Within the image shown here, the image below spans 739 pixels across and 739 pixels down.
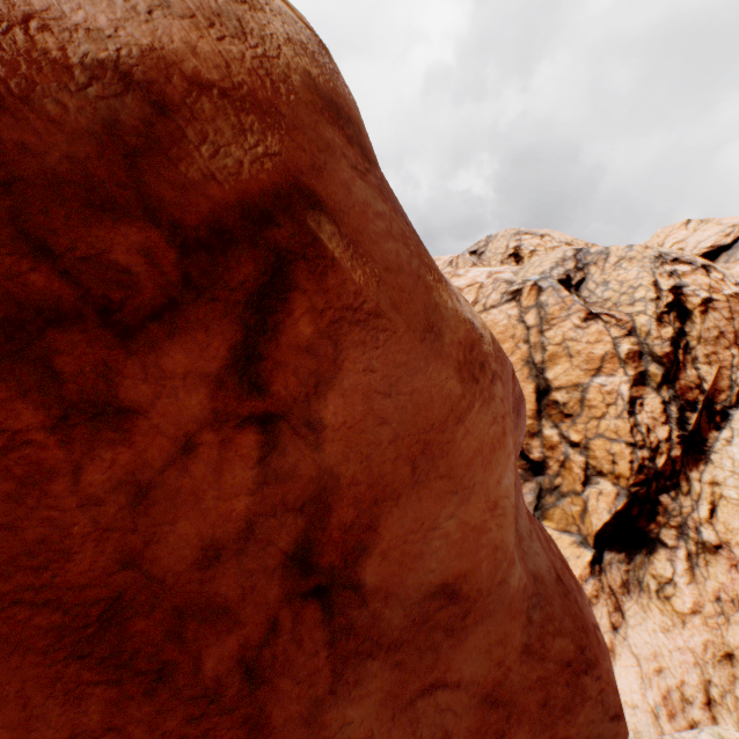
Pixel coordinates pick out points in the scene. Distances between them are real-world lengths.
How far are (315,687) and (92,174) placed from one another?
146 inches

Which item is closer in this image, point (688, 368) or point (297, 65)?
point (297, 65)

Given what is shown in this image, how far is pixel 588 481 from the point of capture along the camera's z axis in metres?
19.5

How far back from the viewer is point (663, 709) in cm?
1459

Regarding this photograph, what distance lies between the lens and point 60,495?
2093 millimetres

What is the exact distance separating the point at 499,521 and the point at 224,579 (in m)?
2.80

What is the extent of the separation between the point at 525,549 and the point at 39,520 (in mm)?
5242

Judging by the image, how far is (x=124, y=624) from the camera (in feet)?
7.51

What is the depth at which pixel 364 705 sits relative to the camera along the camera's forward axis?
9.73 ft

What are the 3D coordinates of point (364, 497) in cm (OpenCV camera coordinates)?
(-4, 105, 306)

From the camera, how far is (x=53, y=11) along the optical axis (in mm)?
1994

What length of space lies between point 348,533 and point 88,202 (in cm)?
282

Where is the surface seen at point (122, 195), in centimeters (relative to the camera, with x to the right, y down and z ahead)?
(-138, -97, 207)

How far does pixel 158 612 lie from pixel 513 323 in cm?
2365

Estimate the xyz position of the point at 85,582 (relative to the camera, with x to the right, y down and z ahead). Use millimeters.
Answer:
(-1661, 1241, 2167)

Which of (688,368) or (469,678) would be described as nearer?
(469,678)

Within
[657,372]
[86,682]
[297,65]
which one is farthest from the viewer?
[657,372]

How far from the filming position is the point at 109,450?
7.08ft

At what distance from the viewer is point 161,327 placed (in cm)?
220

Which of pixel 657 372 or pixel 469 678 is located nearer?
pixel 469 678

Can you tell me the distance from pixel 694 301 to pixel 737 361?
388cm

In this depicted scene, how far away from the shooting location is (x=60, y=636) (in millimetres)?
2152

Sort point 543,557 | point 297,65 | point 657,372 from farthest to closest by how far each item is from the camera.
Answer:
point 657,372 > point 543,557 > point 297,65
